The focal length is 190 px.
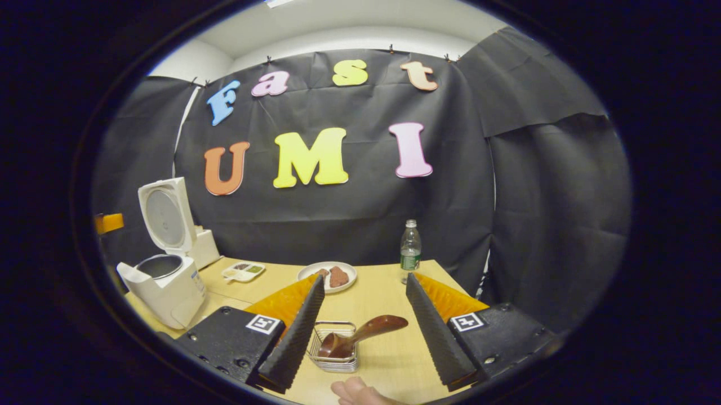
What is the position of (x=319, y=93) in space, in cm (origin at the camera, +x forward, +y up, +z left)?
(60.4, 53.9, 17.9)

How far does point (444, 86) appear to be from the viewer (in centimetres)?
64.9

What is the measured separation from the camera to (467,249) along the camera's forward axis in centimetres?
71.3

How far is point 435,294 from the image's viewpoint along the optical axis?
10.2 centimetres

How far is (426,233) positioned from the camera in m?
0.706

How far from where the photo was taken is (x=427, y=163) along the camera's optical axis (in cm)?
69.6

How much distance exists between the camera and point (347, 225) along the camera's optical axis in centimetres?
68.7

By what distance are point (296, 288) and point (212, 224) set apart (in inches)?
32.50

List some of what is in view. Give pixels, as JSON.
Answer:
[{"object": "glossy wooden spoon", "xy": [360, 334]}, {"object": "wire chopstick holder", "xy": [333, 363]}, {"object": "pale wood counter", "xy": [372, 298]}]

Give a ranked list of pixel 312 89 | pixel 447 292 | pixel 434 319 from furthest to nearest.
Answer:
pixel 312 89, pixel 447 292, pixel 434 319

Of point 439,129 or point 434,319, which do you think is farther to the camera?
point 439,129

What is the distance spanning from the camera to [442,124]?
26.70 inches

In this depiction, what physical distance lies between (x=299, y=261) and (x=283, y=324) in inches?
26.44

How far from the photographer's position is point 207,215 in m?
0.620

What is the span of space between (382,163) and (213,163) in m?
0.736

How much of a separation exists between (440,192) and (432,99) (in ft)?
1.674

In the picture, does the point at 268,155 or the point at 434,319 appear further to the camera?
the point at 268,155

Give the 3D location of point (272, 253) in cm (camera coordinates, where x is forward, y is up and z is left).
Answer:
(66.6, -22.1, 37.0)
